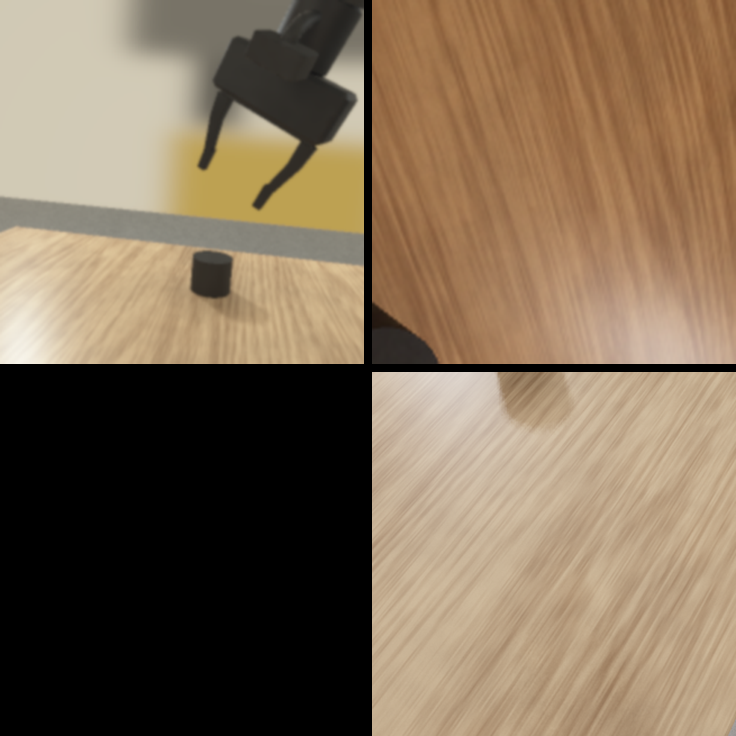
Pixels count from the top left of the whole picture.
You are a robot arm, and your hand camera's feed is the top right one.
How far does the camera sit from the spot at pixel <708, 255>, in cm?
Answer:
41.8
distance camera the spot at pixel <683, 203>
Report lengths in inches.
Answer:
15.6
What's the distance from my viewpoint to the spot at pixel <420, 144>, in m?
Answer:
0.294
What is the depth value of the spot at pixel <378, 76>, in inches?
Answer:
10.9
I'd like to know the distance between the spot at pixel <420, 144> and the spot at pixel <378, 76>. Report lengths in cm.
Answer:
3.3
